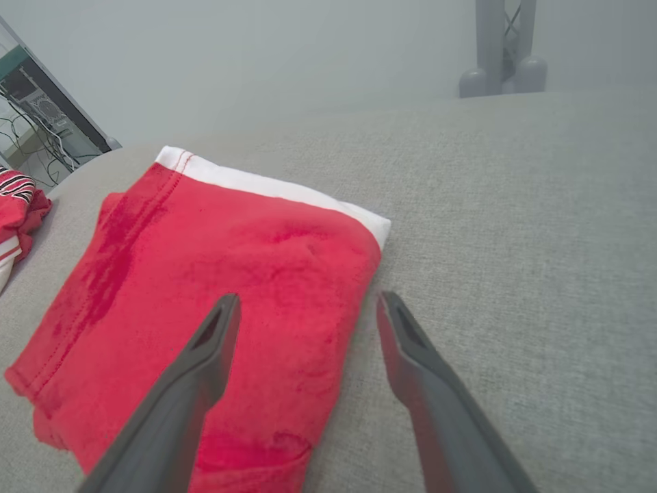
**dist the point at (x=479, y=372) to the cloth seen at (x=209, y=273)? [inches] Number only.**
4.7

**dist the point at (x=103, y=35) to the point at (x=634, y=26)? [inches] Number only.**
35.7

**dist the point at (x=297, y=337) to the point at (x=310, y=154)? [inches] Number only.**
7.6

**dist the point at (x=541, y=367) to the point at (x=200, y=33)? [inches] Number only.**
28.4

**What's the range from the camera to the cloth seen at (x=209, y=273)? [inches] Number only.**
5.9

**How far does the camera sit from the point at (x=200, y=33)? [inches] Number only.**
23.9

